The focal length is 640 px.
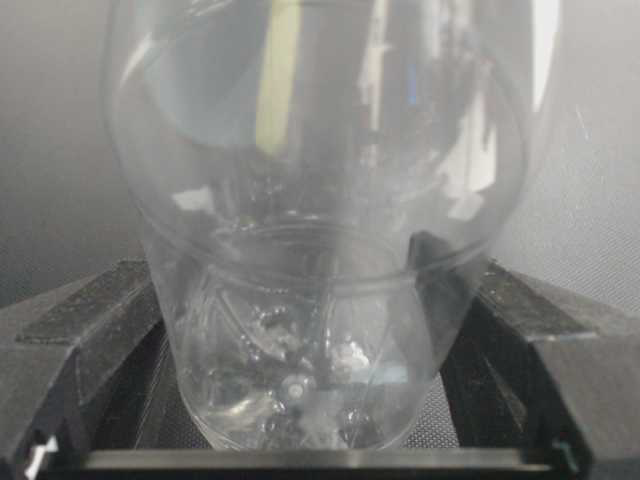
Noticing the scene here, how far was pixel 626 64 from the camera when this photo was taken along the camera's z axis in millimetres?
184

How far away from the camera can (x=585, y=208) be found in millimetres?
156

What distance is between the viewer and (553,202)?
158 millimetres

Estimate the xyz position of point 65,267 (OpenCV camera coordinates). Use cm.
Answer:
(-5.3, 0.7, 14.0)

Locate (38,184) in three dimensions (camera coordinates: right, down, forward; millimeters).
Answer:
(-64, -12, 151)

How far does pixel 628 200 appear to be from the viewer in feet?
0.517

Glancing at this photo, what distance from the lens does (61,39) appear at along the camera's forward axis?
180mm

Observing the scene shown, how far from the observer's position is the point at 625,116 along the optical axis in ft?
0.567

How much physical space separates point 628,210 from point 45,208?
14.0 cm

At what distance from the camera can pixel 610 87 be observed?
179mm

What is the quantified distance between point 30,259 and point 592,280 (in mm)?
127

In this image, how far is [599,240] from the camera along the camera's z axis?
0.152m

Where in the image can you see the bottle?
(320,200)
